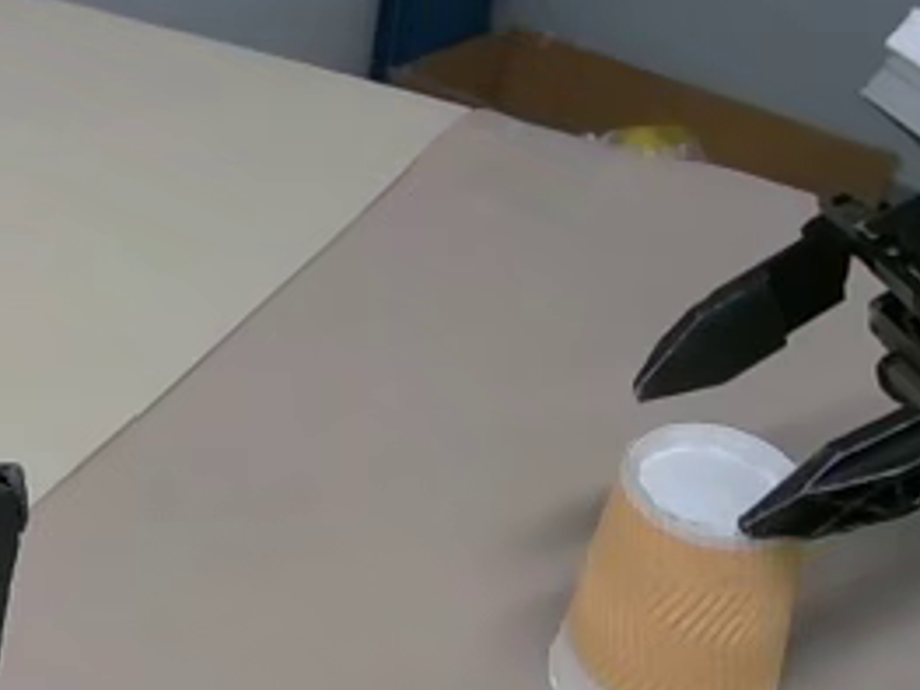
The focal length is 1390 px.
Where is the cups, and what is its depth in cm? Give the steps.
Position in the image: (680, 600)
Edges: (578, 578), (791, 617)
Size in the image = √((791 - 578)² + (617 - 578)²) = 217 px
Real size ≈ 6.0 cm
Distance from the camera = focal length × real size / size in the image = 1390 × 6.0 / 217 = 38.4 cm
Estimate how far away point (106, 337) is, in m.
0.553
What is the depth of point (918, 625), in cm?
45.3
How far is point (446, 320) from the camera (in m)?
0.598
